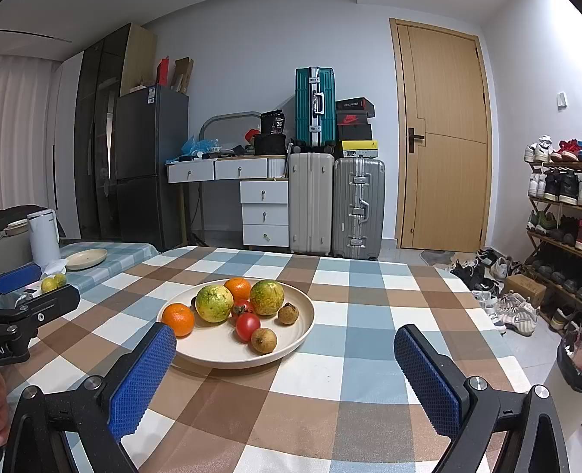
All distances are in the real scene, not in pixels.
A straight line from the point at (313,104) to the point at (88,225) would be 266 centimetres long.
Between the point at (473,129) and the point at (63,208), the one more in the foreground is the point at (473,129).
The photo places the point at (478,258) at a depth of 187 centimetres.
